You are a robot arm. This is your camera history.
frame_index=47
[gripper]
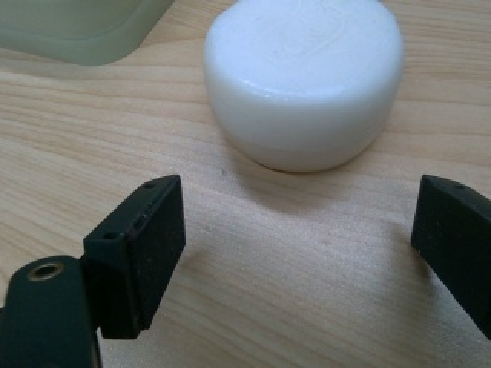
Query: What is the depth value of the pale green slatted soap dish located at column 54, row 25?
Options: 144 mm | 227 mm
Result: 144 mm
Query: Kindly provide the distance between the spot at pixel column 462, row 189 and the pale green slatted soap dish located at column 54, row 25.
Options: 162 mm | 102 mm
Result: 162 mm
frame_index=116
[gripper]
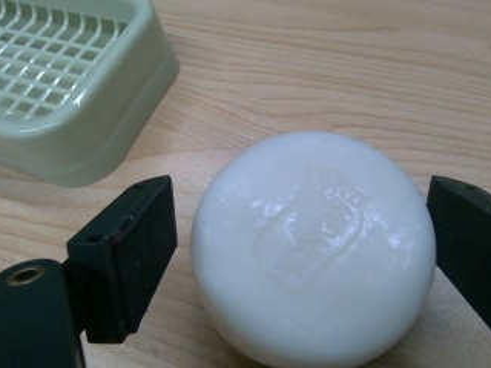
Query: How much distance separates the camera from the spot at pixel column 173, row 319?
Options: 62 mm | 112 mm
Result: 112 mm
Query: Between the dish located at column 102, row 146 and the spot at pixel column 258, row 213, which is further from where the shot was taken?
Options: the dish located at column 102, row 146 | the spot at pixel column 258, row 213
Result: the dish located at column 102, row 146
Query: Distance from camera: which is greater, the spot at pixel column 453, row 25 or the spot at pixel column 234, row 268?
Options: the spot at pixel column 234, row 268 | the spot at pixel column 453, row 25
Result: the spot at pixel column 453, row 25
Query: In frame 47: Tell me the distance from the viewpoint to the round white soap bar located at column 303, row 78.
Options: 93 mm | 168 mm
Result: 93 mm
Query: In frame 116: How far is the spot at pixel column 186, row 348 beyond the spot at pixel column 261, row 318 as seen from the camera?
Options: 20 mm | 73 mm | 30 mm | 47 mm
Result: 30 mm
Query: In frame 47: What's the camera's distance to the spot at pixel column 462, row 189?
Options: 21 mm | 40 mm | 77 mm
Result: 77 mm
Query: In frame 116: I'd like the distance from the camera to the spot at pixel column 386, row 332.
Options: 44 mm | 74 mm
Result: 74 mm
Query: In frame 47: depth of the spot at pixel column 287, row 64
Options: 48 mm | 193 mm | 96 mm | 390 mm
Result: 96 mm
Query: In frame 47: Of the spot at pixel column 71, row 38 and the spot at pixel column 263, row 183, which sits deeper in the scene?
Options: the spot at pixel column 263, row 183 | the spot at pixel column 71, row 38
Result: the spot at pixel column 71, row 38
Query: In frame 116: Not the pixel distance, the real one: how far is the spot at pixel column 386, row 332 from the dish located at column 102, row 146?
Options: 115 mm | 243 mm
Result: 115 mm
